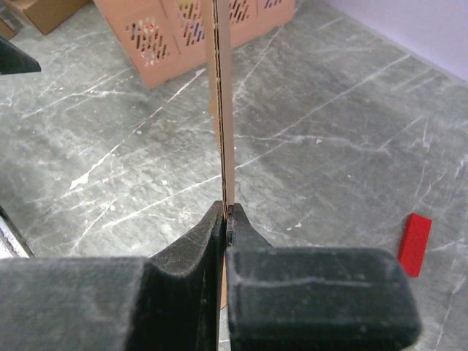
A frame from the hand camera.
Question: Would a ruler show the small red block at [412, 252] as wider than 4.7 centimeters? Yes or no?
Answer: No.

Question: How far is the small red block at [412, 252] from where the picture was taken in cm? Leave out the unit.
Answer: 39.9

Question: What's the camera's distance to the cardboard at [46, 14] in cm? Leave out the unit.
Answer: 60.1

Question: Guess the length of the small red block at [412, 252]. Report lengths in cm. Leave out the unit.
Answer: 8.5

